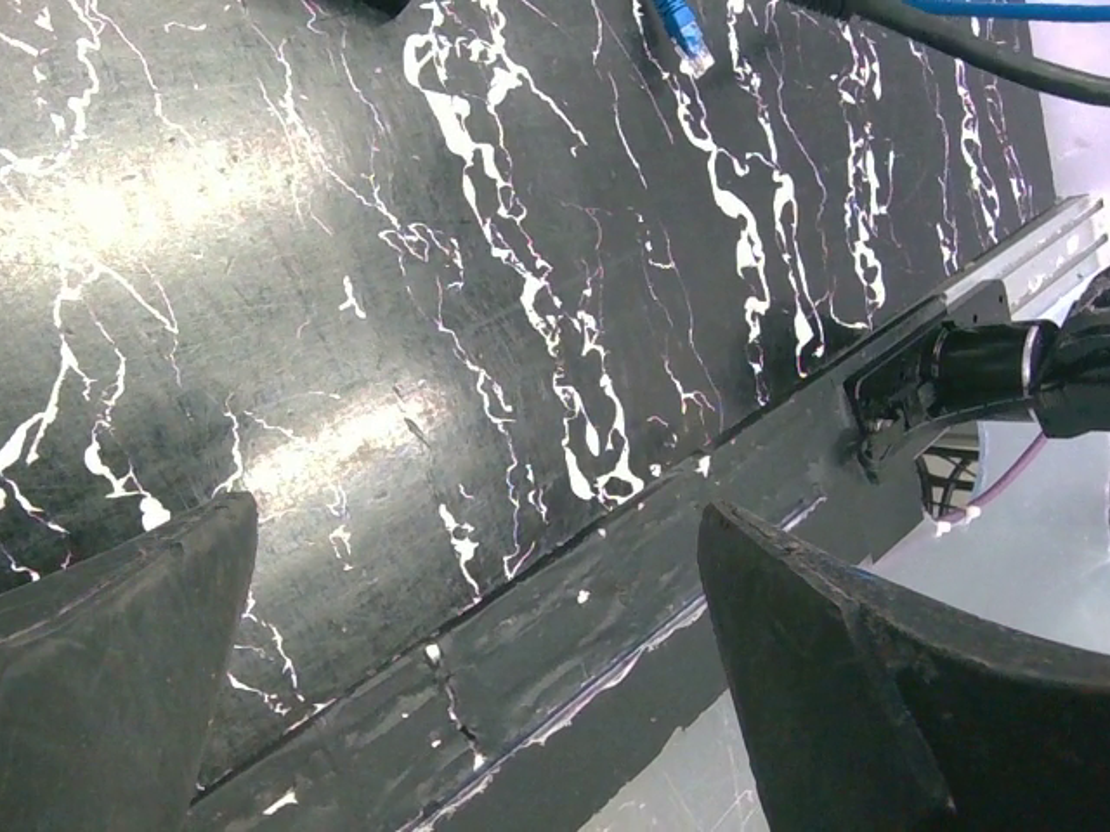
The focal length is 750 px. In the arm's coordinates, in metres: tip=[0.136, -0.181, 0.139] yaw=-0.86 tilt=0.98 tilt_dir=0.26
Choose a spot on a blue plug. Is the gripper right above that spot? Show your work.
Blue plug: at (685, 39)
Spot straight below the gripper: (269, 463)
Offset right in the picture ≈ 0.187 m
Offset up in the picture ≈ 0.188 m
Picture right, in the arm's axes = (cos(yaw), sin(yaw)) = (cos(-0.86), sin(-0.86)) = (0.652, -0.758)
Picture up, in the arm's axes = (-sin(yaw), cos(yaw)) = (0.758, 0.652)
Move = offset right × picture right + offset up × picture up = 0.187 × (0.652, -0.758) + 0.188 × (0.758, 0.652) = (0.264, -0.019) m
Goal = tip + move = (0.136, -0.181) + (0.264, -0.019) = (0.400, -0.200) m
Distance to move = √(0.264² + (-0.019)²) = 0.265 m
Lined up (within 0.02 m)? 0.265 ≥ 0.02, so no
